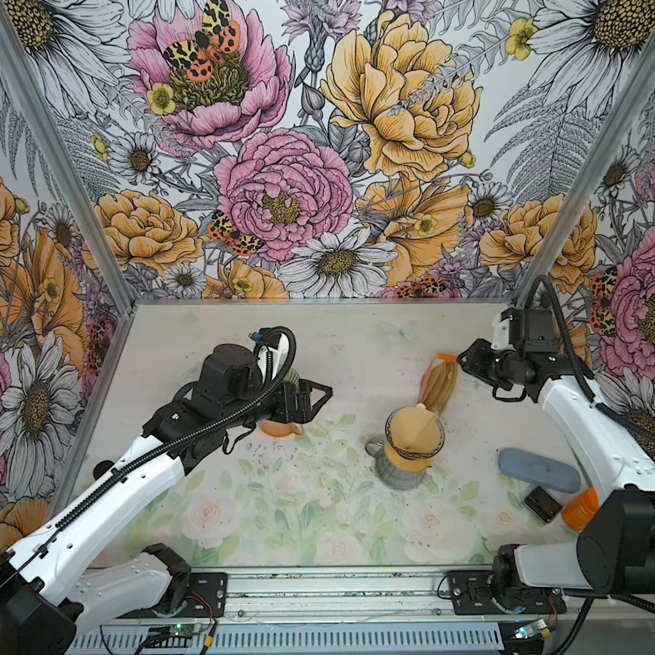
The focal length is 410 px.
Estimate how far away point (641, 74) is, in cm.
80.7
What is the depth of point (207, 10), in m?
0.758
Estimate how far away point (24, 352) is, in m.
0.834
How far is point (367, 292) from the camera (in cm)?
127.5
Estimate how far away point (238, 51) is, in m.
0.803
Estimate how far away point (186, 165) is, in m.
0.969
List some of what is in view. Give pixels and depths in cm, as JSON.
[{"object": "wooden ring holder front", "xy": [400, 462], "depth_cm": 80.7}, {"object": "clear grey glass carafe", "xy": [391, 476], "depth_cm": 85.6}, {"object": "green circuit board", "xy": [522, 633], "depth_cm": 72.0}, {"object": "small black box", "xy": [540, 500], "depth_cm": 84.0}]
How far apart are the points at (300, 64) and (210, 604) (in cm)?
103.2
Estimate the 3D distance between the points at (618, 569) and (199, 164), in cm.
101.6
